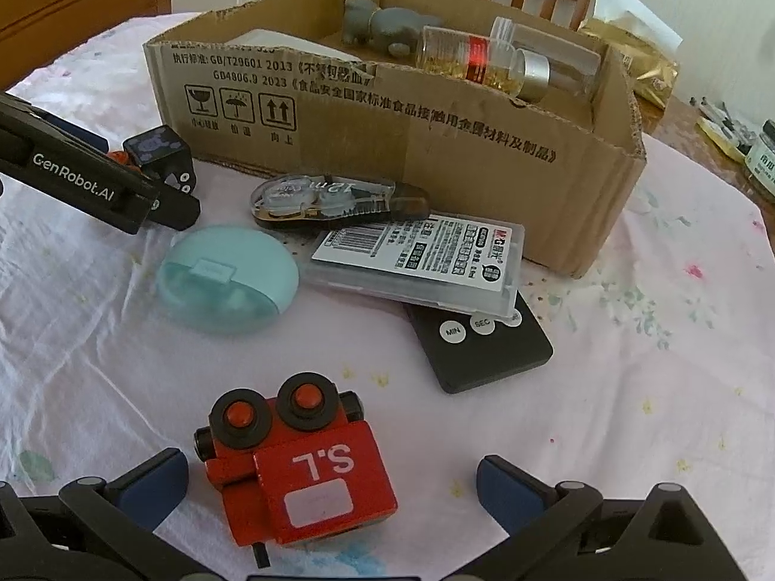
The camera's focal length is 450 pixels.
Question: need width of the red toy vehicle
No need to be exact.
Answer: 5 centimeters

Question: How far does the camera sit from the red toy vehicle? No need to be exact.
Answer: 12 centimeters

